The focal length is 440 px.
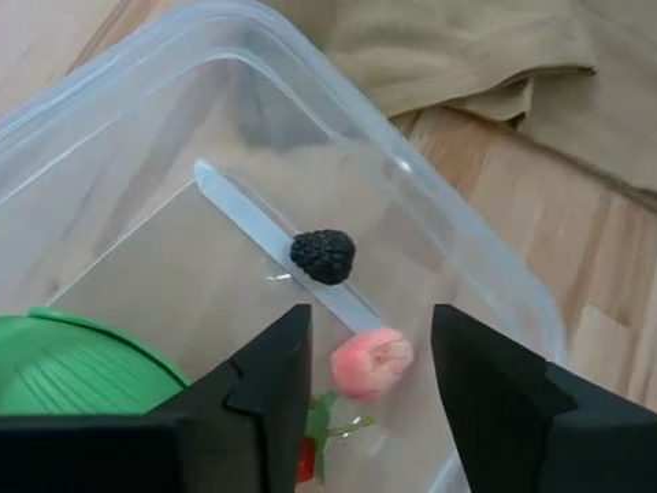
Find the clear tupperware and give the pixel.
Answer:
(474, 260)

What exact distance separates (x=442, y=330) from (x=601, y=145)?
0.241 metres

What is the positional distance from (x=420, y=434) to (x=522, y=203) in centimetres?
13.6

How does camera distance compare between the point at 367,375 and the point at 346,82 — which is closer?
the point at 367,375

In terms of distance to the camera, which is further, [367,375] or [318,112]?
[318,112]

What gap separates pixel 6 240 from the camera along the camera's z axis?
0.556 ft

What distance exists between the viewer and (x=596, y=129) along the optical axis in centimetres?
27.1

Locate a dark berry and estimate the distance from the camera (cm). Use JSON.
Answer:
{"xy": [325, 256], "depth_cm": 18.5}

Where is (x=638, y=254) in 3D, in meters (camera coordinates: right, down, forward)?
(0.191, 0.005, 0.265)

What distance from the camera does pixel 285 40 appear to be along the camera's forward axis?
0.220 metres

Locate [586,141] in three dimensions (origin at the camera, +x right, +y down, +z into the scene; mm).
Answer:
(158, -64, 267)

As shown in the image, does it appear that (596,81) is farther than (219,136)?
Yes

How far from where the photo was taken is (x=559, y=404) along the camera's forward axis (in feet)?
0.196

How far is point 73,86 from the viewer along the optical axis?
187 millimetres

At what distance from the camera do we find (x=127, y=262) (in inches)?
7.09

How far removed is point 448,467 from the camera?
0.202 metres

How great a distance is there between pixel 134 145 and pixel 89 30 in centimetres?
5.5

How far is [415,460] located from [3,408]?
0.159 metres

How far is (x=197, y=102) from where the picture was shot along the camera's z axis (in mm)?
202
